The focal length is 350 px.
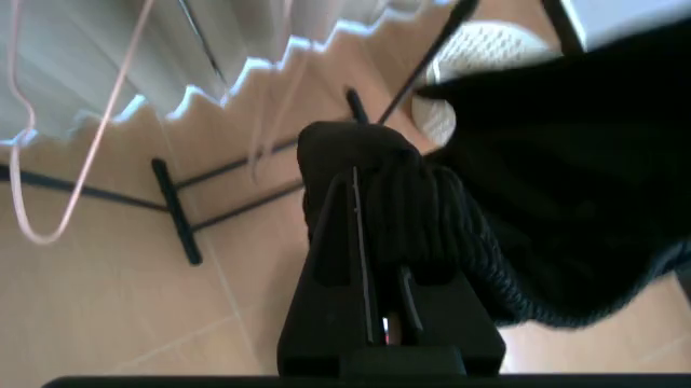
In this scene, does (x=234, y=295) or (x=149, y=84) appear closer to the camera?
(x=149, y=84)

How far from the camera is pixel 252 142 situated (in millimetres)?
1320

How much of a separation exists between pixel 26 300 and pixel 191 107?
0.845 metres

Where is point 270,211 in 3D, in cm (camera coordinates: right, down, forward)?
(-26.6, 6.9, 129.7)

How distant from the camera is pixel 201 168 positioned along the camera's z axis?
1283 mm

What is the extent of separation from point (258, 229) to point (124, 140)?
0.577 m

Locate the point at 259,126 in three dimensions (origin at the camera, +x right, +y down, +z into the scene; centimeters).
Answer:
(-31.4, -25.1, 133.2)

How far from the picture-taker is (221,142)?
1.306 meters

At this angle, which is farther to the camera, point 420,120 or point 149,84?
point 420,120

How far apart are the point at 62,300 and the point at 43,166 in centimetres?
46.6

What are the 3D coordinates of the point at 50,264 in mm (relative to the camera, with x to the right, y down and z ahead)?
(-988, 243, 1178)

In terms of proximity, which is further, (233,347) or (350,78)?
(350,78)

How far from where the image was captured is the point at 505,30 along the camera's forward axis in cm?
117.0

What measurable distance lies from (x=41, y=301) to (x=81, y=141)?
1.820 ft

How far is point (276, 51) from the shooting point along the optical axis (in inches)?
49.85

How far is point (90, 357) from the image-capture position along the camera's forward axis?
3.779 ft

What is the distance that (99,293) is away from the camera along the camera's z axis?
1185 millimetres

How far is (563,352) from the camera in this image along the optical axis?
1.355 meters

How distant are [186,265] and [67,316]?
40.6 cm

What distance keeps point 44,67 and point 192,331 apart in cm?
89.1

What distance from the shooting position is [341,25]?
4.623ft
